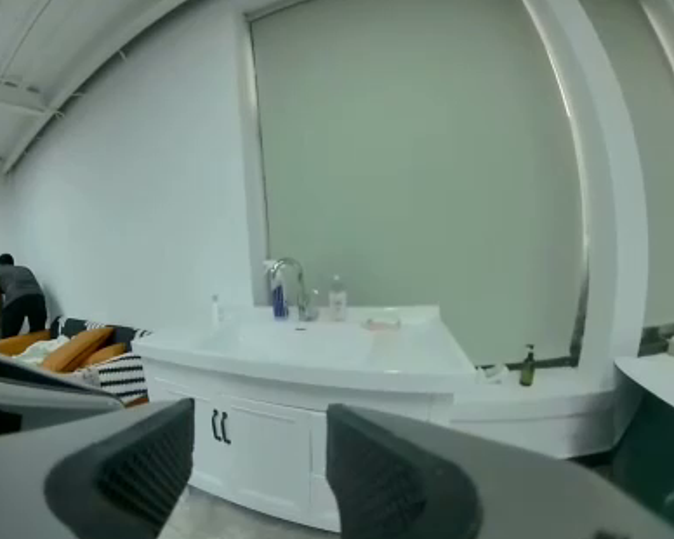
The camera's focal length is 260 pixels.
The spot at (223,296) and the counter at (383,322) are 75 cm apart.
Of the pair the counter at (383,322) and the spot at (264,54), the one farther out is the spot at (264,54).
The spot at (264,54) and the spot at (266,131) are 52 cm apart.
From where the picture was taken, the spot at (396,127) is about 118 cm away.
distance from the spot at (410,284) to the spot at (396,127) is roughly 72 cm
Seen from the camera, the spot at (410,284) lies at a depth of 121 cm.
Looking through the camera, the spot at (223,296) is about 118 cm away.
